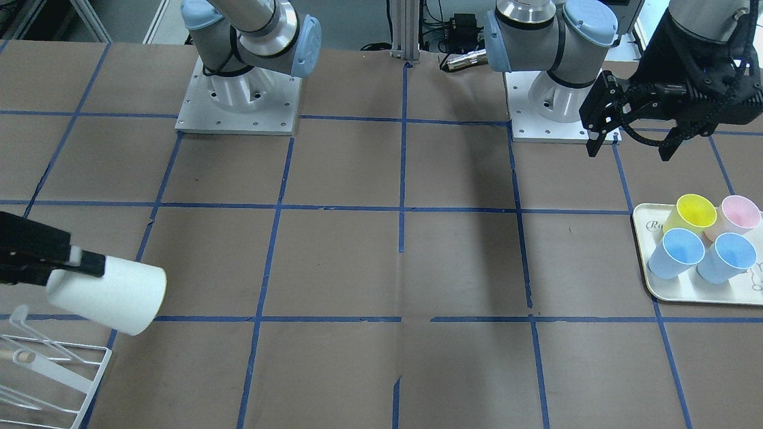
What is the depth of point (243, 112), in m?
1.058
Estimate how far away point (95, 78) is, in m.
1.106
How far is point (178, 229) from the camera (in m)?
0.924
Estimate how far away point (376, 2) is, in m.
2.328
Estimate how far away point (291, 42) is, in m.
0.872
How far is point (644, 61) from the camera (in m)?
0.467
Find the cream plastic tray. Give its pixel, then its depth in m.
(650, 220), 0.981 m
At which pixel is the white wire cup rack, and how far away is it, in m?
(18, 316), 0.656 m
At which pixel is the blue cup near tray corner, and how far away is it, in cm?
(678, 248), 90.5 cm
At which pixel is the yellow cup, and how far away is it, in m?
(693, 212), 0.937 m
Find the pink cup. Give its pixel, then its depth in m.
(736, 214), 0.944 m
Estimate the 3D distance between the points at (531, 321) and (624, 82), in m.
0.482
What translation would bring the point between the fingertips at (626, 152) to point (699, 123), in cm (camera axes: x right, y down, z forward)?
6.7, -2.4, -3.9
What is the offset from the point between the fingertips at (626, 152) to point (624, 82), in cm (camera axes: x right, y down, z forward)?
-3.7, -5.3, -8.9
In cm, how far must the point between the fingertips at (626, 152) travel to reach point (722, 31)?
18.5
